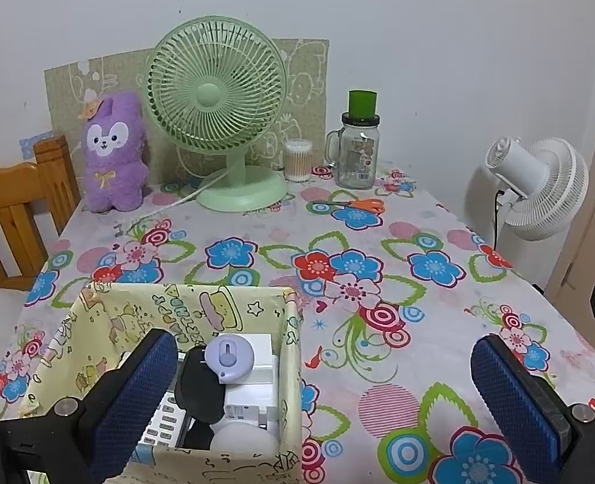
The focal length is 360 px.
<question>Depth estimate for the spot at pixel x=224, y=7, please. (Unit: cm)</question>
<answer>56.5 cm.</answer>
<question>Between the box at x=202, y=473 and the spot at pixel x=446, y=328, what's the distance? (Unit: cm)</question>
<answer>30.6 cm.</answer>
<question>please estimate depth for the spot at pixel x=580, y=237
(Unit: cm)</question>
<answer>107.2 cm.</answer>
